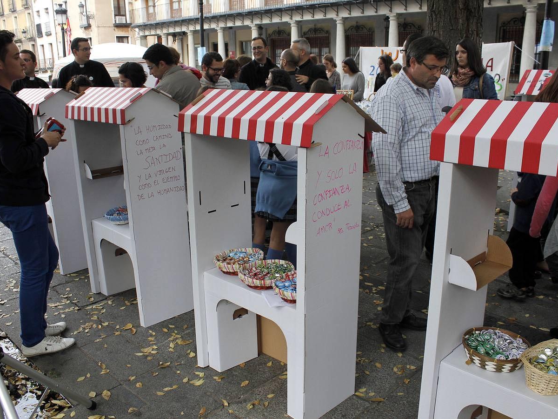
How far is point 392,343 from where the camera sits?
3354 millimetres

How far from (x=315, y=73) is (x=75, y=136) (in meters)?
3.55

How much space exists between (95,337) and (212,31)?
114 ft

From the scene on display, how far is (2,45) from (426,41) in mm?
2481

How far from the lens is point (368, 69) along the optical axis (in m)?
12.3

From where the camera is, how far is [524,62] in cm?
1786

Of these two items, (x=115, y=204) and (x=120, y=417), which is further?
(x=115, y=204)

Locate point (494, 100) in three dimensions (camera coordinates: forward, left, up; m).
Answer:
(1.88, -0.82, 0.41)

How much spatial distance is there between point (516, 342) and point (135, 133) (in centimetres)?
275

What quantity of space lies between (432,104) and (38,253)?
270 centimetres

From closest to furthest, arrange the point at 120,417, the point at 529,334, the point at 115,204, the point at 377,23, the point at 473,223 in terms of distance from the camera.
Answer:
the point at 473,223
the point at 120,417
the point at 529,334
the point at 115,204
the point at 377,23

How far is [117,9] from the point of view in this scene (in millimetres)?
42032

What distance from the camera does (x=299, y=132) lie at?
2294mm

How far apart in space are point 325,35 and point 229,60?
22.0m

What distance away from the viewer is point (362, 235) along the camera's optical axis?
5.73 meters

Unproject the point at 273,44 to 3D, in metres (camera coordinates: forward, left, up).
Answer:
(30.45, 0.35, 10.08)

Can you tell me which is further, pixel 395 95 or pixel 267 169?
pixel 267 169

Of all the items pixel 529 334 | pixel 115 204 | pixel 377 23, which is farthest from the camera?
pixel 377 23

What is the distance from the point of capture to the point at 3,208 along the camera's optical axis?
122 inches

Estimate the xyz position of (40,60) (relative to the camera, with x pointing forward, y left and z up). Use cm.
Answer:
(5105, 2437, 1525)

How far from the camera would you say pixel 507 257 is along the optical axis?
2286mm

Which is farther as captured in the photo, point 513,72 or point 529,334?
point 513,72

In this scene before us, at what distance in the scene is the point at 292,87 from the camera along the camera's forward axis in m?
4.46
